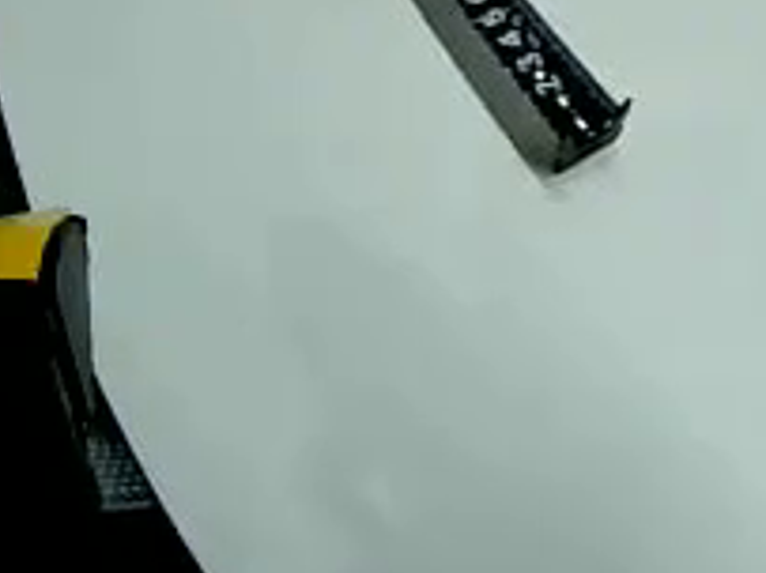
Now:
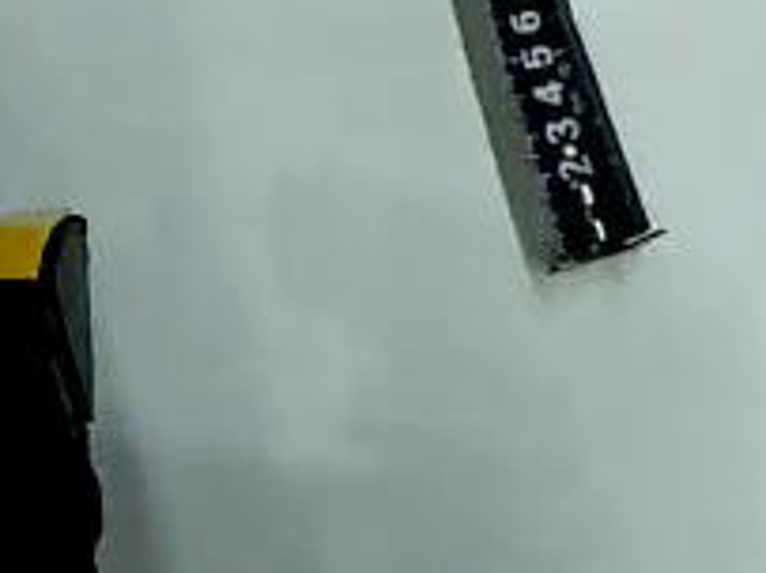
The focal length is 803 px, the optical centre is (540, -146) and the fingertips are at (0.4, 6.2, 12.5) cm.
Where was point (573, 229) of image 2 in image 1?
[563, 127]
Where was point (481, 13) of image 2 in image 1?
out of view
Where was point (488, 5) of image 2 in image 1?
out of view
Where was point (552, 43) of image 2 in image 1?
[501, 4]
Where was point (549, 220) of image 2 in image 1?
[542, 125]
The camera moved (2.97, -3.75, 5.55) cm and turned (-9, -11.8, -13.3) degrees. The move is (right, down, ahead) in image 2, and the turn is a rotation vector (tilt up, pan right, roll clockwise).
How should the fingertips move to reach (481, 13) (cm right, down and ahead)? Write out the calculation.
In image 1: out of view, so can't triangulate
Depth ≈ 20.1 cm
Right of the camera = (x - centre x) · depth / focal length = (481 - 540) · 20.1 / 803 = -1.5 cm
Down from the camera = (y - centre y) · depth / focal length = (13 - (-146)) · 20.1 / 803 = 4.0 cm
From the fingertips = (right, down, depth) - fingertips = (-1.5, 4.0, 20.1) - (0.4, 6.2, 12.5) = (-1.9, -2.2, 7.6) cm
If I closed now, would that point be between the fingertips? no
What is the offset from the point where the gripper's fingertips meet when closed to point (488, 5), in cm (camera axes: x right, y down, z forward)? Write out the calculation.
In image 1: out of view, so can't triangulate
Depth ≈ 19.9 cm
Right of the camera = (x - centre x) · depth / focal length = (488 - 540) · 19.9 / 803 = -1.3 cm
Down from the camera = (y - centre y) · depth / focal length = (5 - (-146)) · 19.9 / 803 = 3.7 cm
From the fingertips = (right, down, depth) - fingertips = (-1.3, 3.7, 19.9) - (0.4, 6.2, 12.5) = (-1.7, -2.5, 7.4) cm
If I closed now, would that point be between the fingertips? no
